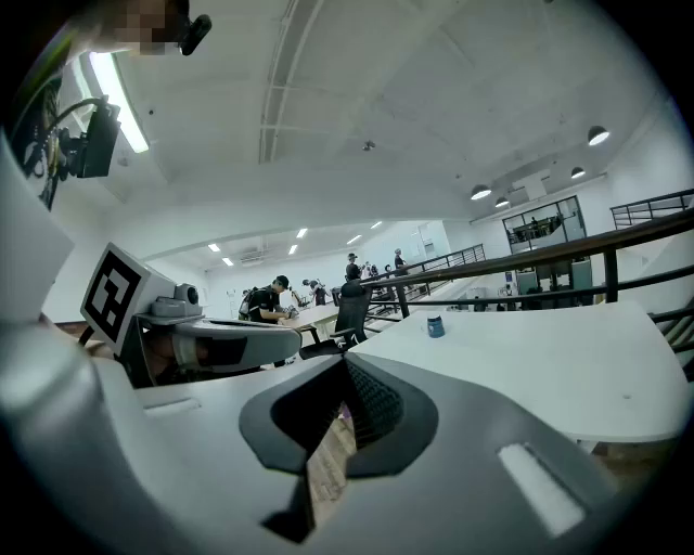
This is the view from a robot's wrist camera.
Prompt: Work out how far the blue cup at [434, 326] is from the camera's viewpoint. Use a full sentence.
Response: The depth of the blue cup at [434, 326] is 68.9 centimeters.

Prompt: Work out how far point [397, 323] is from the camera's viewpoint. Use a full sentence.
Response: The depth of point [397, 323] is 102.0 centimeters.

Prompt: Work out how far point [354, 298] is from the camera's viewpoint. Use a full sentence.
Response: The depth of point [354, 298] is 185.5 centimeters.

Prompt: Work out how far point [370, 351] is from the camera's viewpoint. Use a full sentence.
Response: The depth of point [370, 351] is 75.9 centimeters.

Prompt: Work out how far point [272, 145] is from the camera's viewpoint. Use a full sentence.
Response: The depth of point [272, 145] is 213.9 centimeters.

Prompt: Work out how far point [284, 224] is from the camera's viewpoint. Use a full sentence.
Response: The depth of point [284, 224] is 265.3 centimeters.

